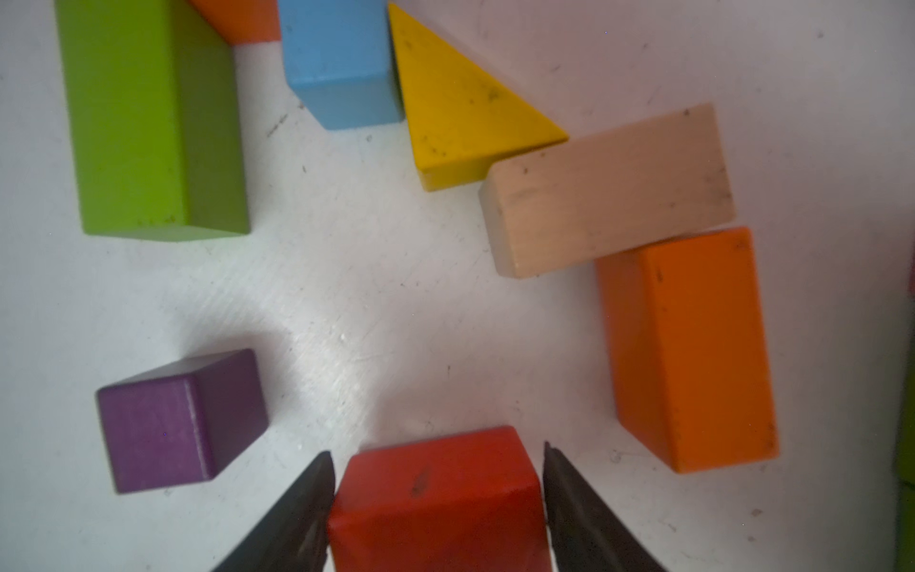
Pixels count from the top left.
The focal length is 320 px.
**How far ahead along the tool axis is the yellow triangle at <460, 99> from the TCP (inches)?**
1.4 inches

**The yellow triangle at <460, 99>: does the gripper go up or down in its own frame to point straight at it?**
up

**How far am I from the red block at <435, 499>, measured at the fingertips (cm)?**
1.5 centimeters

